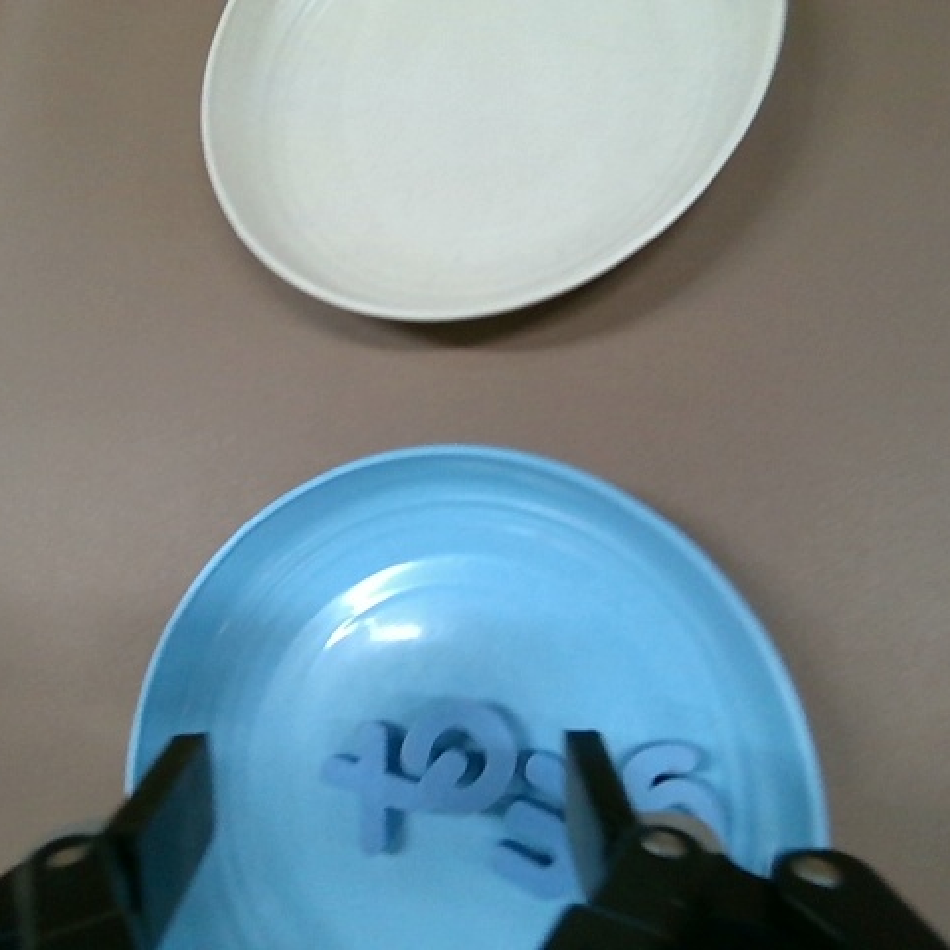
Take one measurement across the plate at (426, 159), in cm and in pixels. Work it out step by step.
Physical size ≈ 18.2 cm
Edge pixels: (206, 160), (727, 160)
Apparent size = 727 - 206 = 521 px
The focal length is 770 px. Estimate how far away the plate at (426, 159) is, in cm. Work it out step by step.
Depth = focal length × physical size / apparent size = 770 × 18.2 / 521 = 26.9 cm
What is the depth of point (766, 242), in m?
0.242
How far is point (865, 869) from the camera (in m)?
0.102
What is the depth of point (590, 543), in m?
0.229
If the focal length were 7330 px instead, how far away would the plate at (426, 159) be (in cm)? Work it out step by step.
Depth = focal length × physical size / apparent size = 7330 × 18.2 / 521 = 256.1 cm
